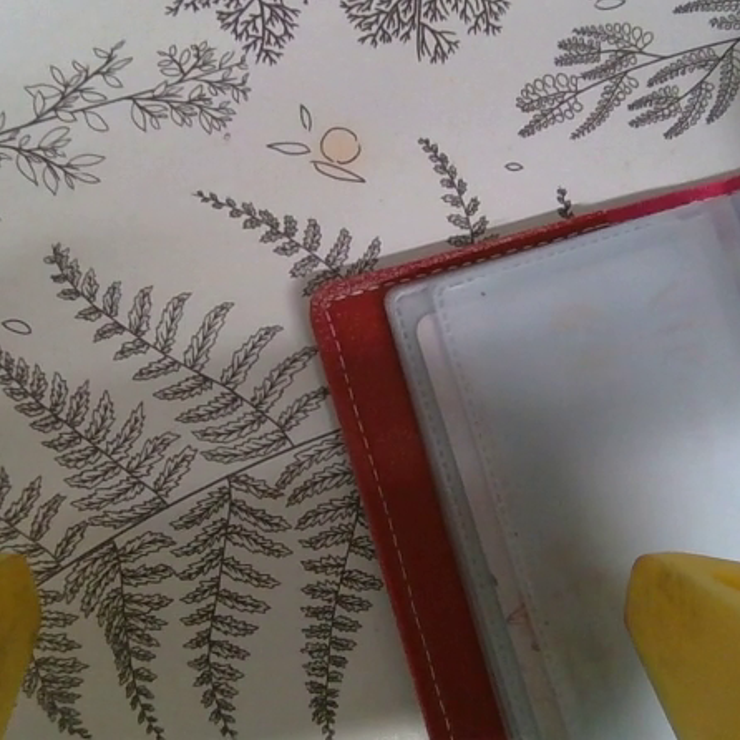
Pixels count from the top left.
> What's the hand-relative offset to the red card holder seen at x=350, y=326?
A. left 0.001 metres, down 0.023 metres and forward 0.038 metres
B. left 0.001 metres, up 0.023 metres and forward 0.038 metres
B. left 0.001 metres, up 0.023 metres and forward 0.038 metres
